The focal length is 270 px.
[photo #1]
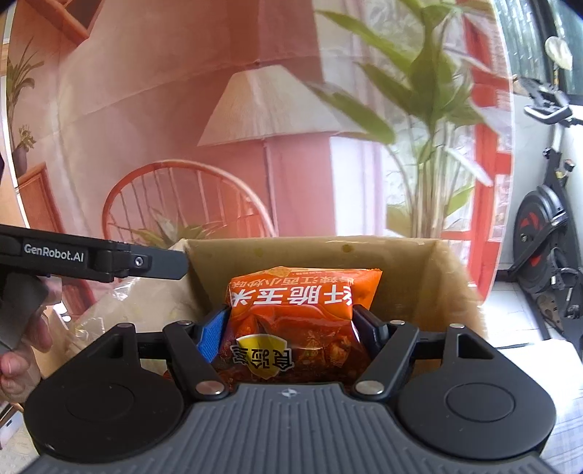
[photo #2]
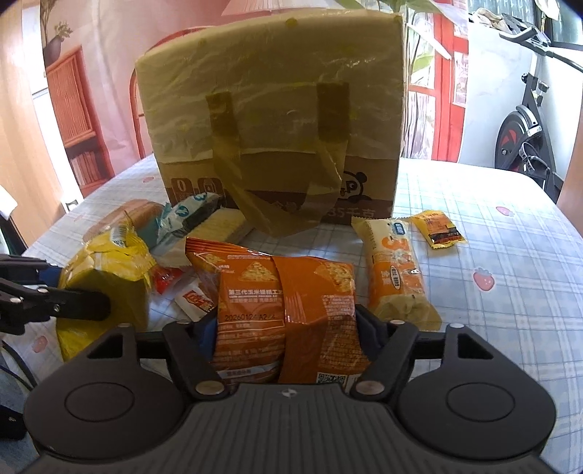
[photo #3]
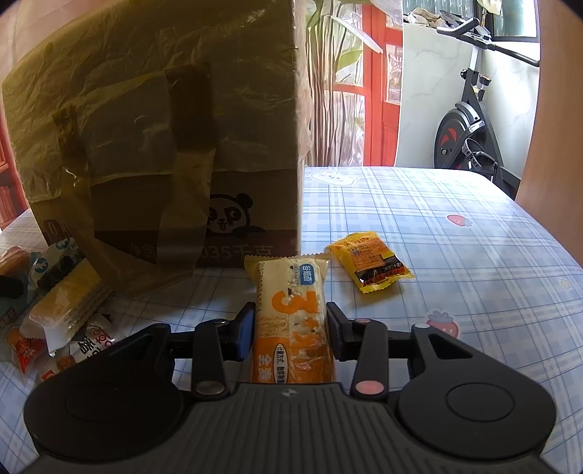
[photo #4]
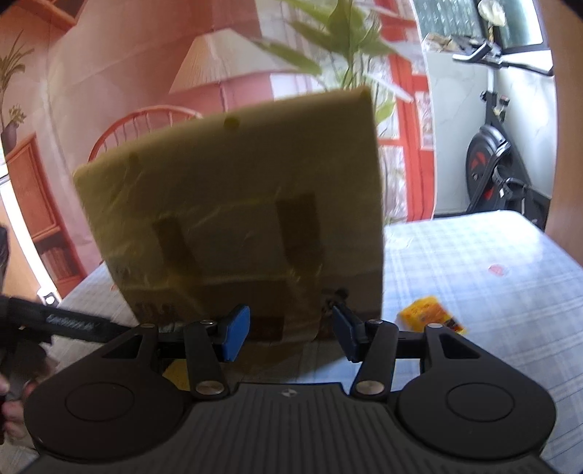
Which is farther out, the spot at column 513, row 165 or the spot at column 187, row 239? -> I'd go with the spot at column 513, row 165.
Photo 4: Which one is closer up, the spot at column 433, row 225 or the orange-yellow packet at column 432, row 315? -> The orange-yellow packet at column 432, row 315 is in front.
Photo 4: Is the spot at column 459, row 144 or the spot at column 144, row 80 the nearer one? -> The spot at column 144, row 80 sits closer.
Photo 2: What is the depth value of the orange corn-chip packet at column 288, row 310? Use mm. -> Roughly 119 mm from the viewpoint.
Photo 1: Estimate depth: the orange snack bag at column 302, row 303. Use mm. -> About 121 mm from the camera.
